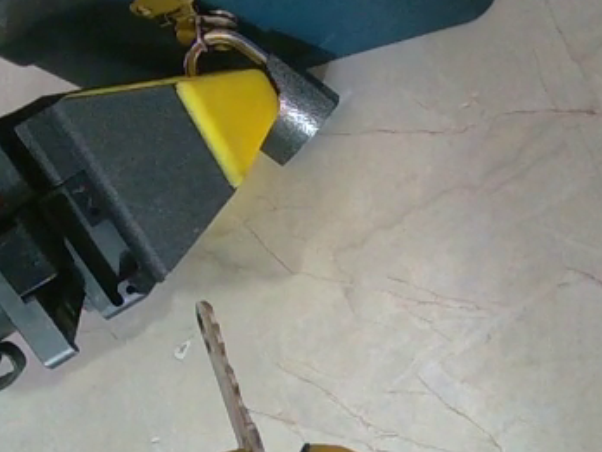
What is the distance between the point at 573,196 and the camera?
189 mm

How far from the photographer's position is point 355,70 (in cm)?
24.0

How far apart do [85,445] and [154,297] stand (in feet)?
0.22

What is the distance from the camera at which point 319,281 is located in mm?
228

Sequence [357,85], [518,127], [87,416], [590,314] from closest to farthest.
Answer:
[590,314], [518,127], [357,85], [87,416]

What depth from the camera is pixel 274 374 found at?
0.751 feet

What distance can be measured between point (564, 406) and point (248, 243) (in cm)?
12.0

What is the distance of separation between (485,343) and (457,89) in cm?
8.0

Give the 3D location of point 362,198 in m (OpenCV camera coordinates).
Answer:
(0.020, -0.009, 0.227)

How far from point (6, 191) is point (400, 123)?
123mm

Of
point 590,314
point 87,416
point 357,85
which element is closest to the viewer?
point 590,314

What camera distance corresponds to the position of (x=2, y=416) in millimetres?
305

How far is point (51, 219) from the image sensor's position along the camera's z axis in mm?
187

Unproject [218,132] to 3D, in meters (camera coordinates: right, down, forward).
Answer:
(-0.024, -0.027, 0.195)

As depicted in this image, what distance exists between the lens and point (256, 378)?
9.16 inches

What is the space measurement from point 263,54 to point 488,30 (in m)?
0.07

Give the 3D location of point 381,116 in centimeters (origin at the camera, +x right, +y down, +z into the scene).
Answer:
(2.7, -3.7, 23.0)

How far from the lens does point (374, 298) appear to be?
21.5 cm

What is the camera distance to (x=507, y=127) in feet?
0.67

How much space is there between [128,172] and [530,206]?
0.11 m

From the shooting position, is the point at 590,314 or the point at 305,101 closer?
the point at 590,314

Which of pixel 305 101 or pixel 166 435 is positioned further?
pixel 166 435

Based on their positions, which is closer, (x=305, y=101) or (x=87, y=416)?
(x=305, y=101)
